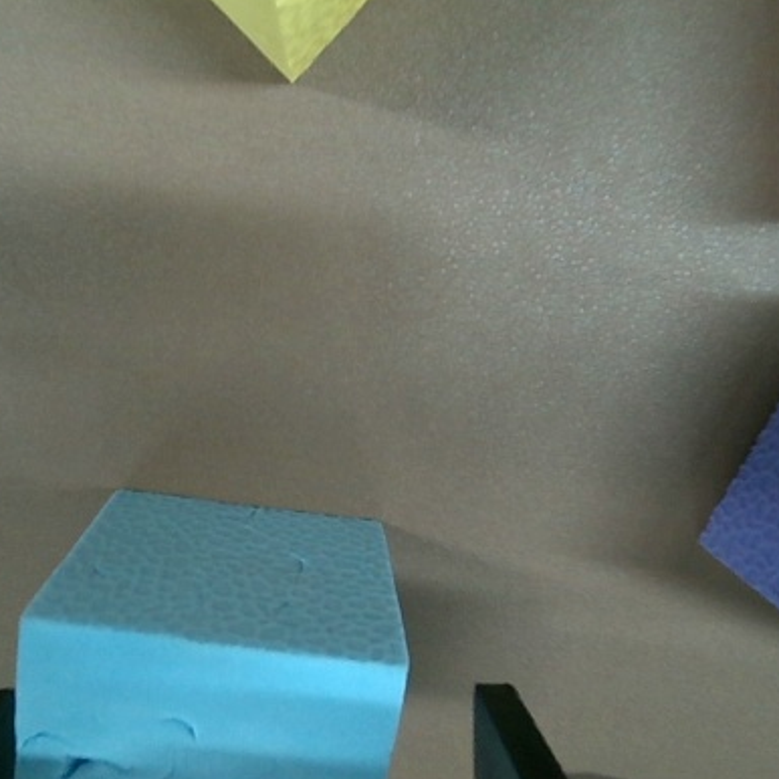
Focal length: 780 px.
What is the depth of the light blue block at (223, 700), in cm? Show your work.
True size ≈ 5.7 cm
Opposite edges: (19, 693), (400, 707)
Size in pixels = √((400 − 19)² + (707 − 693)²) = 381 px
Distance = focal length × true size ÷ size in pixels = 780 × 5.7 ÷ 381 = 11.7 cm
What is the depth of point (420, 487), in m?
0.168
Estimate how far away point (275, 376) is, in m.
0.163
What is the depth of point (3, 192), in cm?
15.7
